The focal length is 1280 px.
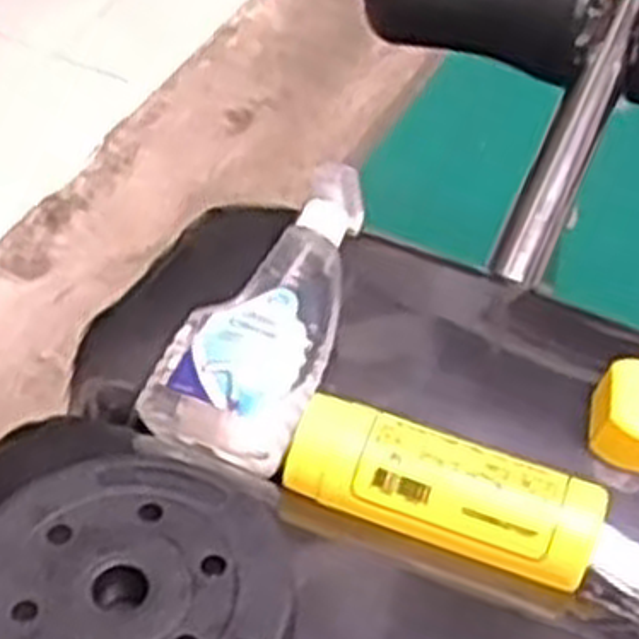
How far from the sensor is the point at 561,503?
718 millimetres

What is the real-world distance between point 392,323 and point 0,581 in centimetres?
37.6

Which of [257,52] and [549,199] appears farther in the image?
[257,52]

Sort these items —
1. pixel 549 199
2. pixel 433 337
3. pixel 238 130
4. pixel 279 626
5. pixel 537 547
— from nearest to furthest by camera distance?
pixel 279 626 < pixel 537 547 < pixel 433 337 < pixel 549 199 < pixel 238 130

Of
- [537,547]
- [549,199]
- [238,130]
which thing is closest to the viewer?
[537,547]

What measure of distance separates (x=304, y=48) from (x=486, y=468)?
55.06 inches

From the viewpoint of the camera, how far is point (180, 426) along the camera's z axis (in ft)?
2.48

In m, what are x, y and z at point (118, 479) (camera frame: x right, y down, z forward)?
(-0.110, 0.087, 0.693)

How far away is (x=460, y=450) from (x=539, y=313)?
0.768ft

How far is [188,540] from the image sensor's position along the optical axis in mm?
663

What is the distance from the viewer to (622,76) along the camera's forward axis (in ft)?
3.88

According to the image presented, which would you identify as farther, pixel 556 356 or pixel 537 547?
pixel 556 356

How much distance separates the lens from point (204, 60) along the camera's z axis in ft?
6.53

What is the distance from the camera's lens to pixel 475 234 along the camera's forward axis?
181.0cm

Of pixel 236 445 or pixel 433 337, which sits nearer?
pixel 236 445

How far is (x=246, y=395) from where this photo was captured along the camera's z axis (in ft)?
2.52

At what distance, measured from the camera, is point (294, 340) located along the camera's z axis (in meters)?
0.79

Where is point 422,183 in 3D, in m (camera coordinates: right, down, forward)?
(0.141, -0.185, 1.772)

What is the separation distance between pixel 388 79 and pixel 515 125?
26.1 centimetres

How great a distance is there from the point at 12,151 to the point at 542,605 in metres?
1.73

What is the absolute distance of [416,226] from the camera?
1.81 meters

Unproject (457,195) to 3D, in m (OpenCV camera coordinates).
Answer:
(0.188, -0.169, 1.777)

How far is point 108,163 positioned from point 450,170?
47.5 cm
